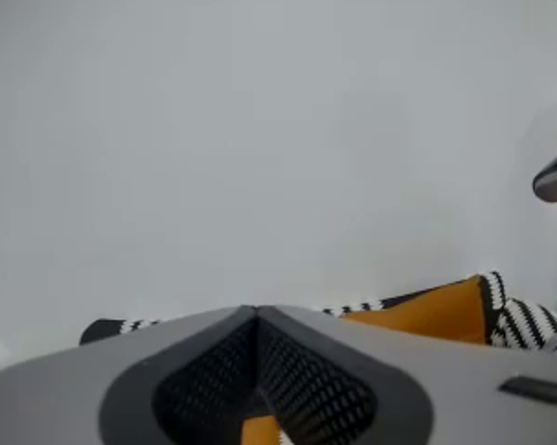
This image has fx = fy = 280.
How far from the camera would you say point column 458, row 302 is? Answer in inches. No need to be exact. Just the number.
29
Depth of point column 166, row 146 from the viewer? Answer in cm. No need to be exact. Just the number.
80
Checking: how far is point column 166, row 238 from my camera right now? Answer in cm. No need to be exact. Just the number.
85
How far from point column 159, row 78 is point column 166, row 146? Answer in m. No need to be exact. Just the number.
0.23
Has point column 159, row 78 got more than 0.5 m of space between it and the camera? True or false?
true
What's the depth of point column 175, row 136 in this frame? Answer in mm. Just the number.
793
